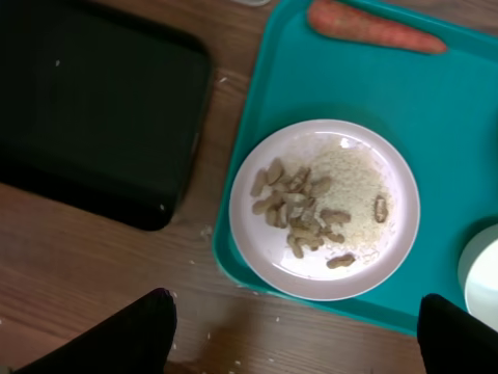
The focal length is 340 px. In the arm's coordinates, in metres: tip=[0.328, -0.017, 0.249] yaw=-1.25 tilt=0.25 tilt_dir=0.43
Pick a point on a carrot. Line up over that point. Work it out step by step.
Carrot: at (336, 20)
Spot straight below the gripper: (304, 172)
Offset right in the image ≈ 0.025 m
Offset up in the image ≈ 0.134 m
Image right, in the arm's axes = (cos(yaw), sin(yaw)) = (cos(-1.25), sin(-1.25)) = (0.315, -0.949)
Image up, in the arm's axes = (-sin(yaw), cos(yaw)) = (0.949, 0.315)
Move = offset right · image right + offset up · image up = 0.025 · (0.315, -0.949) + 0.134 · (0.949, 0.315) = (0.135, 0.018) m
New position = tip + move = (0.328, -0.017) + (0.135, 0.018) = (0.463, 0.001) m
Distance to move = √(0.135² + 0.018²) = 0.136 m
Lined up before the move (within 0.02 m)? 0.136 ≥ 0.02, so no
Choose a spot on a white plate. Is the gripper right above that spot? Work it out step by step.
White plate: at (302, 276)
Spot straight below the gripper: (304, 172)
Offset right in the image ≈ 0.000 m
Offset up in the image ≈ -0.115 m
Image right, in the arm's axes = (cos(yaw), sin(yaw)) = (cos(-1.25), sin(-1.25)) = (0.315, -0.949)
Image up, in the arm's axes = (-sin(yaw), cos(yaw)) = (0.949, 0.315)
Move = offset right · image right + offset up · image up = 0.000 · (0.315, -0.949) + (-0.115) · (0.949, 0.315) = (-0.109, -0.036) m
New position = tip + move = (0.328, -0.017) + (-0.109, -0.036) = (0.219, -0.053) m
Distance to move = √((-0.109)² + (-0.036)²) = 0.115 m
Lined up (within 0.02 m)? 0.115 ≥ 0.02, so no
